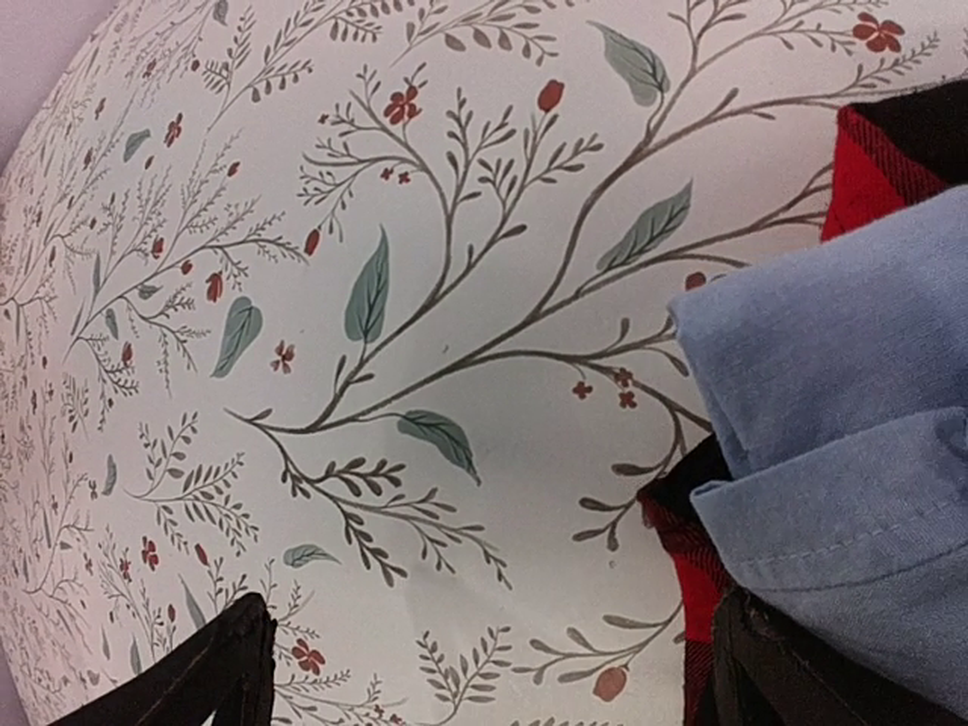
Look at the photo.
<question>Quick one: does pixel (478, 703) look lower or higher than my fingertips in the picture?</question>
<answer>lower</answer>
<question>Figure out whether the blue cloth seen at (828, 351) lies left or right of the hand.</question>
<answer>right</answer>
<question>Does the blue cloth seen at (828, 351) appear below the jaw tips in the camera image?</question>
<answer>no</answer>
